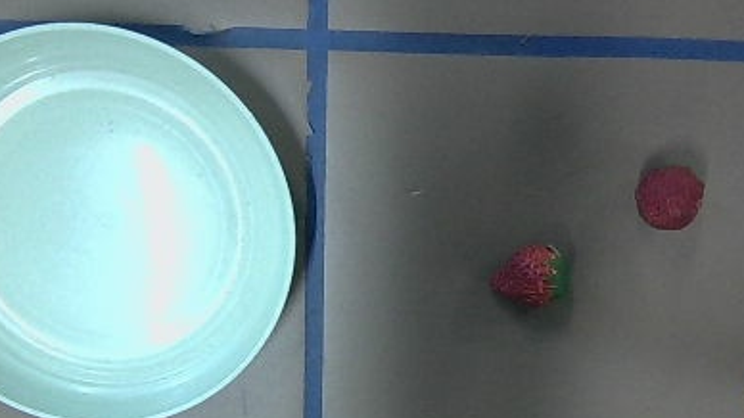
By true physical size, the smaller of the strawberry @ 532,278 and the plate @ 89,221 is the strawberry.
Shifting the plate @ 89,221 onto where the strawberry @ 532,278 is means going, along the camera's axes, 8.5 inches to the right, 1.1 inches down and 0.6 inches back.
